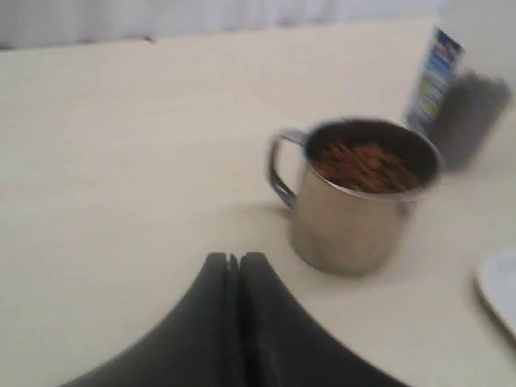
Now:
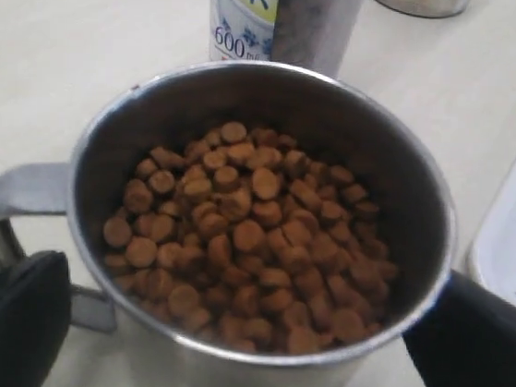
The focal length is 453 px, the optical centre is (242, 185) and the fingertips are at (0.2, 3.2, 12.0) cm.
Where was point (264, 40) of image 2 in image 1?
[427, 124]
